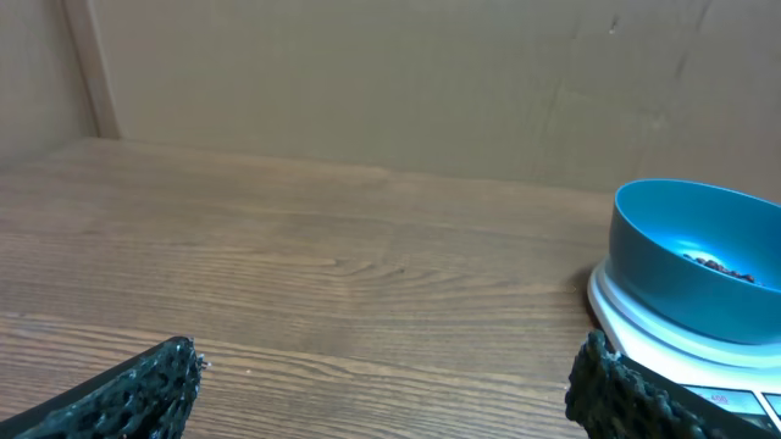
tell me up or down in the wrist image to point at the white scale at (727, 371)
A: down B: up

A: down

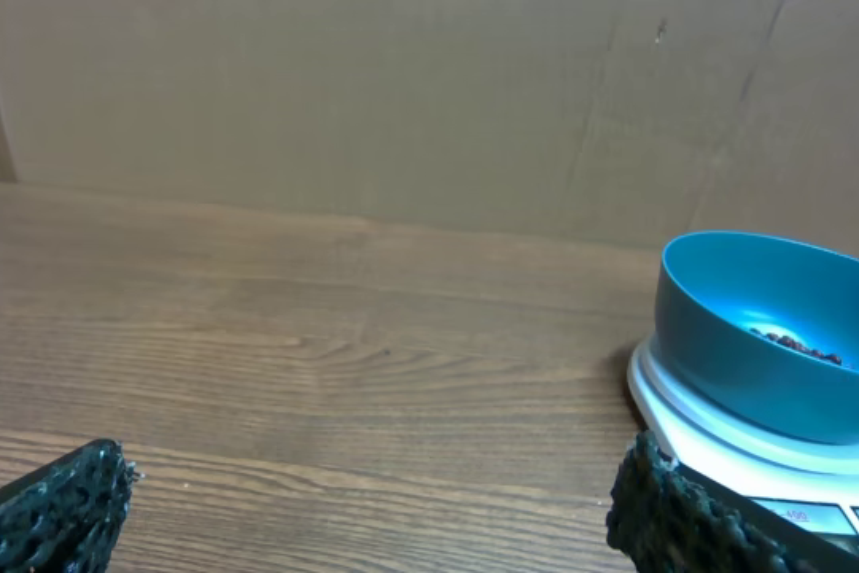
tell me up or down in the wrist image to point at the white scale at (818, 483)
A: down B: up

A: down

